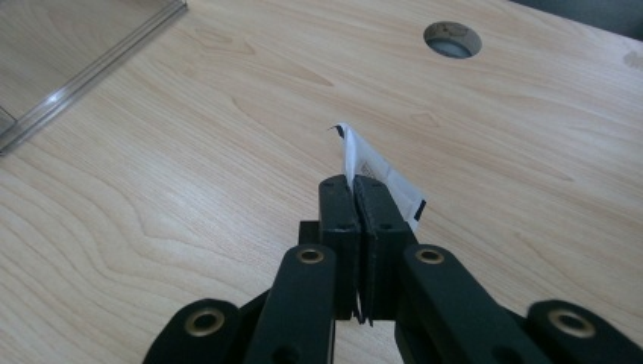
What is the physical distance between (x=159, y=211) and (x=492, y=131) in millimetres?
228

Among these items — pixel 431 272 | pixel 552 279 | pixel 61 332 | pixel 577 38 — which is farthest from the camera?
pixel 577 38

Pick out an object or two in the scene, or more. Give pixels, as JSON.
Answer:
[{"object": "single white packet", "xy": [370, 173]}]

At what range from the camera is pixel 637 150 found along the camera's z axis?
0.750 feet

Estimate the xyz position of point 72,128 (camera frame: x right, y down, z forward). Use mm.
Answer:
(-172, -37, 226)

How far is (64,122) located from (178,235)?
127mm

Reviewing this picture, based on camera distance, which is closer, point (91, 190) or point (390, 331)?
point (390, 331)

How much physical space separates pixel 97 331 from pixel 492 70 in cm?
31.7

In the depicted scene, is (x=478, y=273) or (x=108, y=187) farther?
(x=108, y=187)

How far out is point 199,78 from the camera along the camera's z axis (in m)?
0.253

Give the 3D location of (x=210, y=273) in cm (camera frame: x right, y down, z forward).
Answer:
(-6.0, 5.0, 17.9)

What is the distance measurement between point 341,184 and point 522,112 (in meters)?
0.195

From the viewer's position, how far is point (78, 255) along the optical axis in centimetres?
18.2

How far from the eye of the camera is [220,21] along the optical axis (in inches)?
11.32

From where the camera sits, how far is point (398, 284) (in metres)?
0.079

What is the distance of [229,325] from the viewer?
56 millimetres

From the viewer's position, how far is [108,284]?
0.575 ft

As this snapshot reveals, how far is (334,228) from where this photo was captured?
0.269 feet
